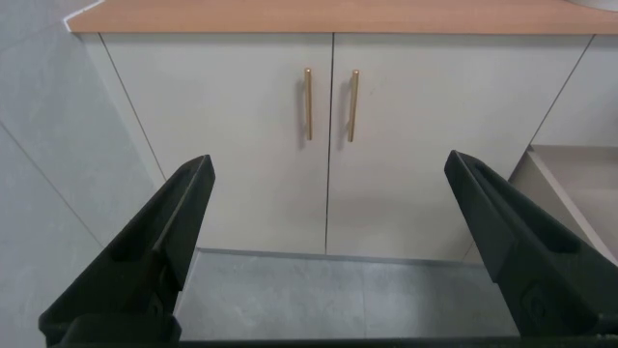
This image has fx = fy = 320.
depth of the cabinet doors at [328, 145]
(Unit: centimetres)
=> The depth is 65.0 centimetres.
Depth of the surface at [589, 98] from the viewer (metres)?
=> The depth is 0.541 metres.
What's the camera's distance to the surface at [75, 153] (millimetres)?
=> 526 millimetres, roughly.
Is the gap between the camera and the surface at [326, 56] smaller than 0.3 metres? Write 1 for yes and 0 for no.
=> 0
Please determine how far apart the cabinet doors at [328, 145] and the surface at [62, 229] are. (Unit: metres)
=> Straight line: 0.490 metres.
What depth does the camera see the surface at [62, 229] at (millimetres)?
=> Around 506 millimetres.
